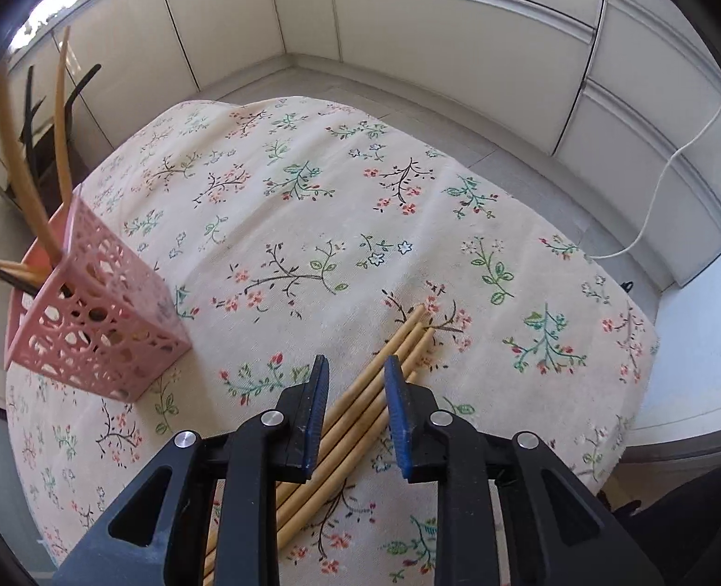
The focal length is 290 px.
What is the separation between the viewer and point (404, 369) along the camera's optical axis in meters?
0.13

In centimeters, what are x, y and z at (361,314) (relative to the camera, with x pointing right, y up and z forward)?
(0.0, -1.1, 15.2)

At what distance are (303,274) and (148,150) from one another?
30.6 cm

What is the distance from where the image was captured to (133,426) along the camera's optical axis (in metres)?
0.13

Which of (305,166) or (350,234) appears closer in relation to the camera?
(350,234)

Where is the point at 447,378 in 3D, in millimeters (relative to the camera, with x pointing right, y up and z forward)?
(44, -43, 135)

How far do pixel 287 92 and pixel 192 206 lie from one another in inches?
35.19

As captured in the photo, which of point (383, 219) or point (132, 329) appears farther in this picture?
point (383, 219)

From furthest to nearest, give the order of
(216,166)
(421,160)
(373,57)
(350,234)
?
(373,57) > (216,166) > (421,160) > (350,234)

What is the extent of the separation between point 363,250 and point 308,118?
0.18 m

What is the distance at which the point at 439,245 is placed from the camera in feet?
0.55

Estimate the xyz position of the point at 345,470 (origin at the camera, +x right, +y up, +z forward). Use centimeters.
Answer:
(-0.6, -8.0, 11.2)

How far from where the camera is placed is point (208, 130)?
245mm

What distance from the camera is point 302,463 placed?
0.07 meters

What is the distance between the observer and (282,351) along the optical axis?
5.72 inches

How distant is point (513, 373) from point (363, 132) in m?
0.22

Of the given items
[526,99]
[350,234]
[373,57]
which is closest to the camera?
[350,234]

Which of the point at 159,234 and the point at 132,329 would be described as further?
the point at 159,234

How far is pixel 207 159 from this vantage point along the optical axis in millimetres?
232

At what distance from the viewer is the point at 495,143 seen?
60.4 cm

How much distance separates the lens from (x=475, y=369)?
0.445 feet

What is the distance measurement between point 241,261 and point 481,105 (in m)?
0.66

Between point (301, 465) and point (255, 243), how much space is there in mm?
147
